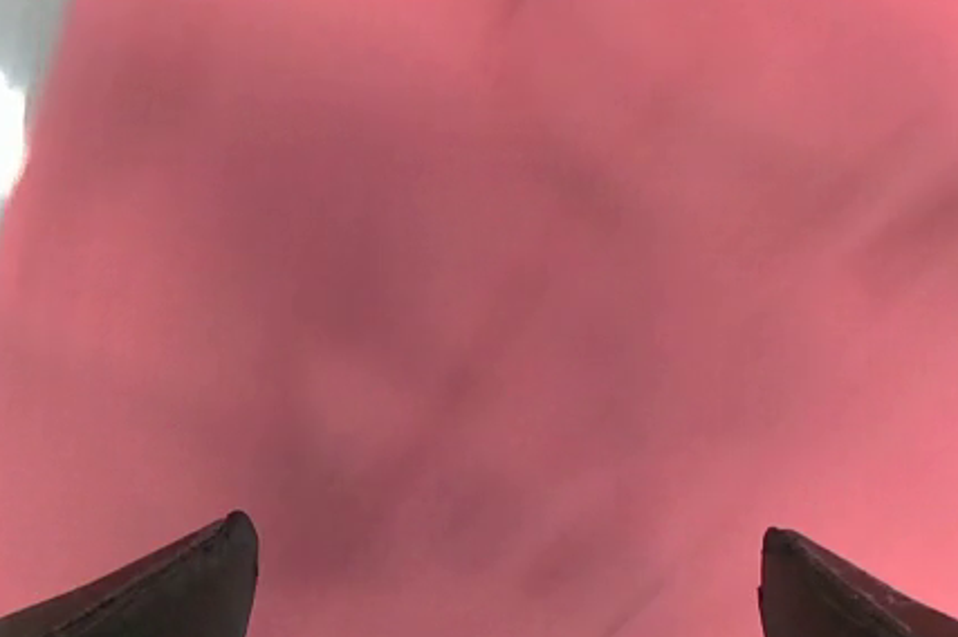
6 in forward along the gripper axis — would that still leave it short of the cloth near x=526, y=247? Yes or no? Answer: no
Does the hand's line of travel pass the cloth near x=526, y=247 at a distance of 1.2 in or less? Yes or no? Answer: yes
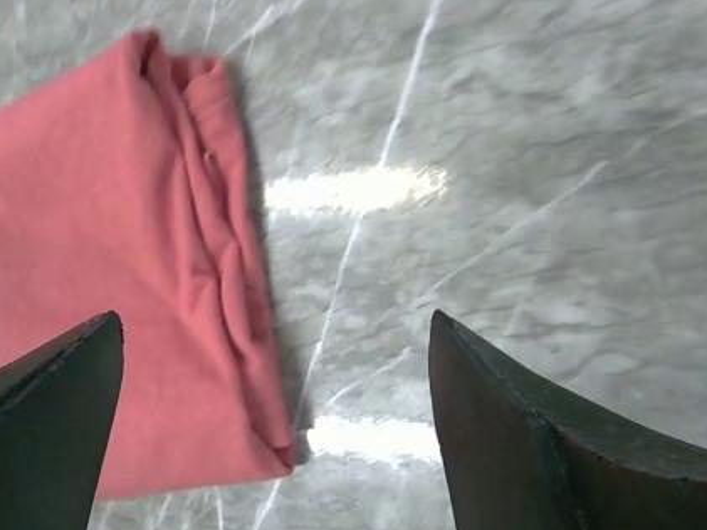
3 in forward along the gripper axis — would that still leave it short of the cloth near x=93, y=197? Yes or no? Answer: yes
